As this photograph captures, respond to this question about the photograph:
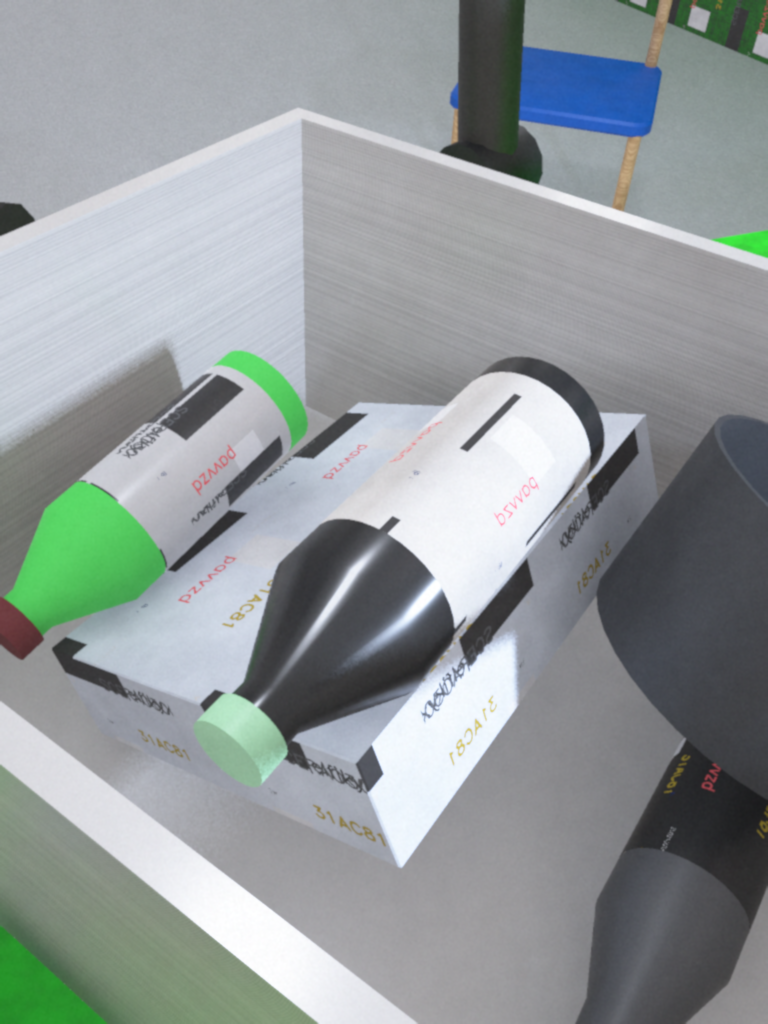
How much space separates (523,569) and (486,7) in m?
0.414

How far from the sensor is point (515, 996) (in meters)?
0.399

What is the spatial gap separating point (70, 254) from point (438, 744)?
0.296 metres

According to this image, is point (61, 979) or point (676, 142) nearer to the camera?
point (61, 979)

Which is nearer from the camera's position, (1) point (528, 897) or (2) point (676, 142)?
(1) point (528, 897)

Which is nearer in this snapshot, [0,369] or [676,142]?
[0,369]

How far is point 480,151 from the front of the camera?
658 mm

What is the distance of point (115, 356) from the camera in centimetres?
50.7

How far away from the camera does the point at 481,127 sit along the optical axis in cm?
65.5

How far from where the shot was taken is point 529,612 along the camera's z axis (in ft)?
1.355

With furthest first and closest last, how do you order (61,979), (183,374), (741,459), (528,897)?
(183,374) → (741,459) → (528,897) → (61,979)

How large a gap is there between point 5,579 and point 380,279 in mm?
292

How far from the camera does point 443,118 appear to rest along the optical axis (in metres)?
3.101

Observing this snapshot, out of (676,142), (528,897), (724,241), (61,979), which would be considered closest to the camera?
(61,979)

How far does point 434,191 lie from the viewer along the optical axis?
52.4 centimetres

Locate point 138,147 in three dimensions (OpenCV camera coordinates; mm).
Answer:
(-759, -1127, 2808)

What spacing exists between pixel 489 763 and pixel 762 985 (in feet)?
0.516

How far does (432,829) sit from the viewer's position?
0.454 meters

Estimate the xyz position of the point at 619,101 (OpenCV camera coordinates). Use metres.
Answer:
(0.516, -0.899, 1.988)

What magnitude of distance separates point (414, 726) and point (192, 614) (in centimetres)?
14.4

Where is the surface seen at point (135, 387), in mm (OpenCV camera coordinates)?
(-145, -73, 531)

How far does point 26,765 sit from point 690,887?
278 mm

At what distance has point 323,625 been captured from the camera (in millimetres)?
309
